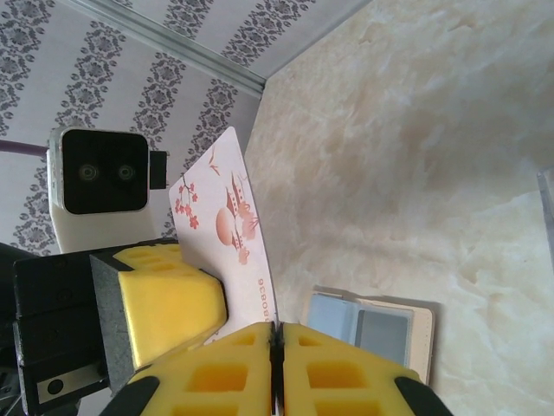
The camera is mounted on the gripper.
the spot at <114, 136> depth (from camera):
7 inches
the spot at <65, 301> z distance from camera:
6 inches
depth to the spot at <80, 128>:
6 inches
